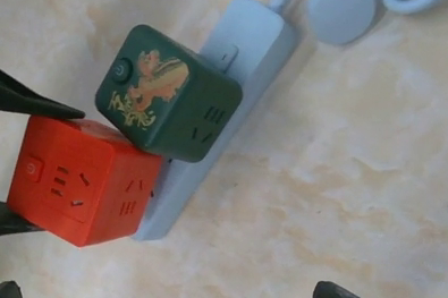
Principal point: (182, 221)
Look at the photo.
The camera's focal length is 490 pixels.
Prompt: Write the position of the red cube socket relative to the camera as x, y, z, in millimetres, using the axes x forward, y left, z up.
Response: (260, 52, 21)

